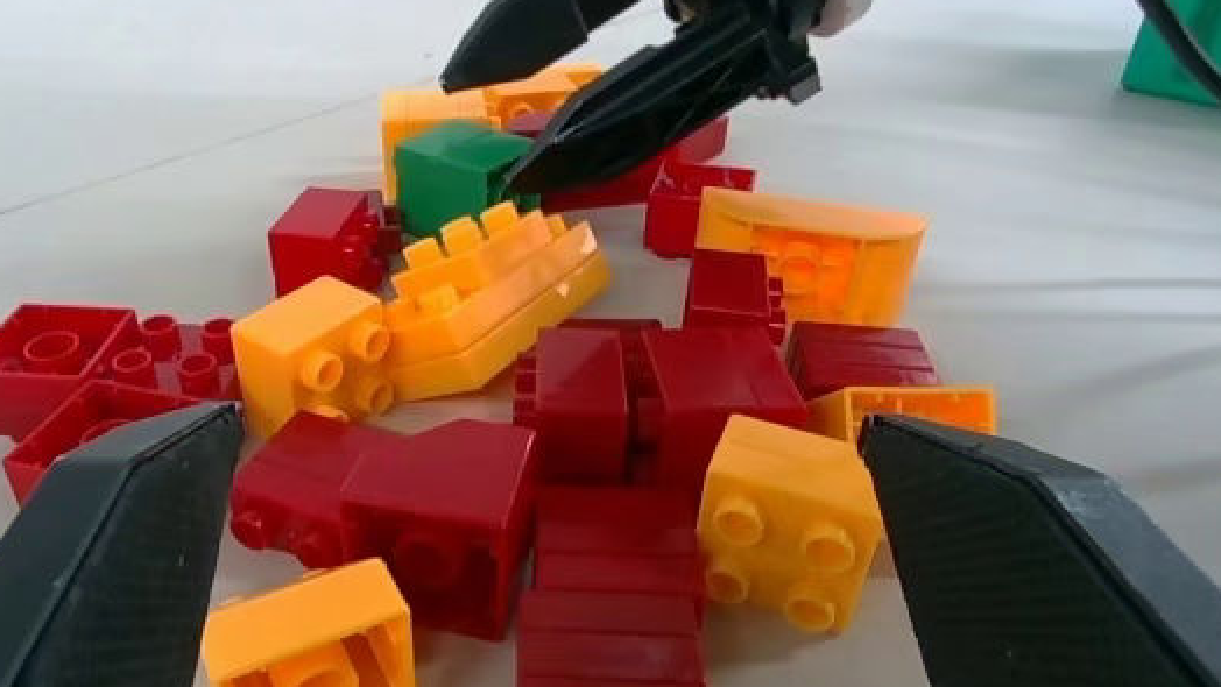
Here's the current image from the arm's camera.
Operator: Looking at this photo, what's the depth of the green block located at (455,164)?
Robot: I'd say 0.275 m.
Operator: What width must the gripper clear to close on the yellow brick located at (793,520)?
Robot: About 0.030 m, judging by the image.
